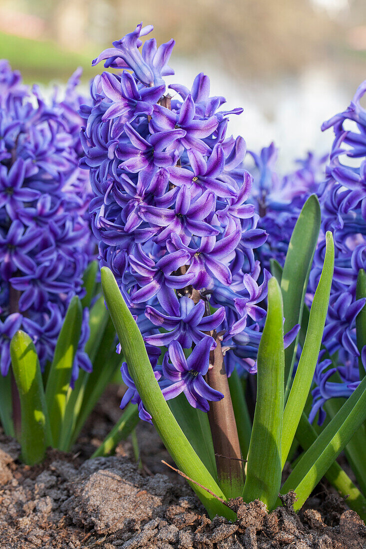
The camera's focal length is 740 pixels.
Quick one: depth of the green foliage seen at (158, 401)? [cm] 31.7 cm
